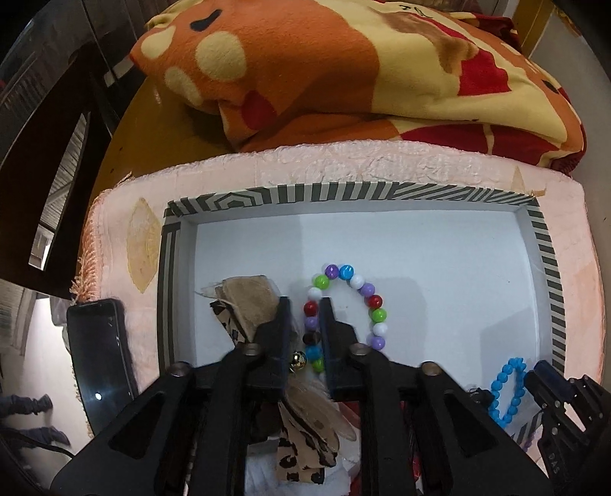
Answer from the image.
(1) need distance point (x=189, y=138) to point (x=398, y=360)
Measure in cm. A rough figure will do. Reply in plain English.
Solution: The vector from point (x=189, y=138) to point (x=398, y=360) has a length of 27 cm.
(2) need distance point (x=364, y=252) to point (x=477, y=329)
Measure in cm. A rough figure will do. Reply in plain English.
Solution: The vector from point (x=364, y=252) to point (x=477, y=329) has a length of 12 cm.
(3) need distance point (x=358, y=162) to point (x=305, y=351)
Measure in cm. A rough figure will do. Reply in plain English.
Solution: The vector from point (x=358, y=162) to point (x=305, y=351) has a length of 13 cm.
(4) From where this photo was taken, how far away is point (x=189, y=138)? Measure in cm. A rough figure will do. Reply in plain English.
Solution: The depth of point (x=189, y=138) is 20 cm.
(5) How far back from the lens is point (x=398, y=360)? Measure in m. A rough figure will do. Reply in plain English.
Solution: Point (x=398, y=360) appears at a camera distance of 0.13 m.
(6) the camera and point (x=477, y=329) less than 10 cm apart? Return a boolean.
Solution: false
